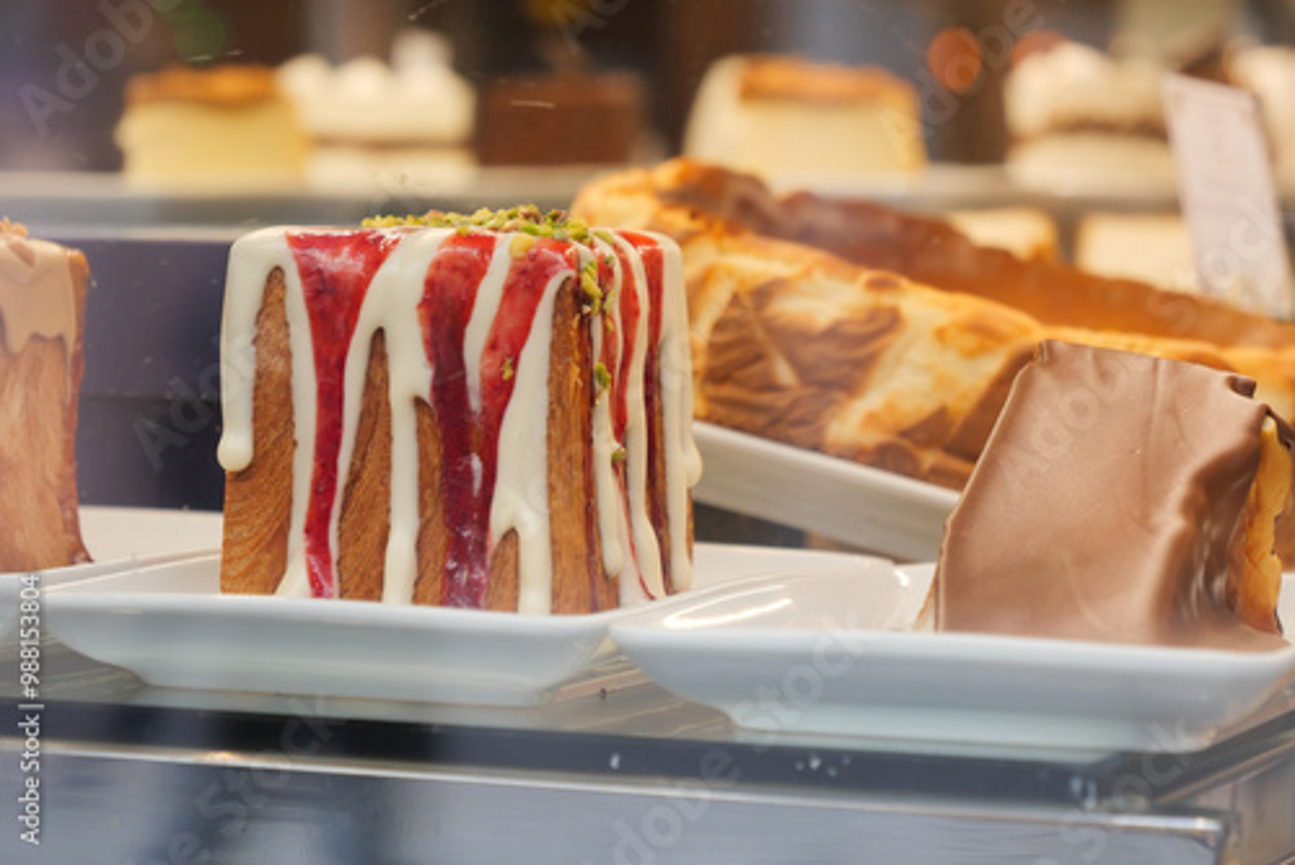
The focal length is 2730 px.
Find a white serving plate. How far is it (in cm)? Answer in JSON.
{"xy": [356, 630], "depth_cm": 49.8}
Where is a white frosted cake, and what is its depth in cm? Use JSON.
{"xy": [459, 415], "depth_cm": 54.5}
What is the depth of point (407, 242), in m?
0.553
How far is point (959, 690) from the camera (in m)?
0.463
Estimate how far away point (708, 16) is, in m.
0.656
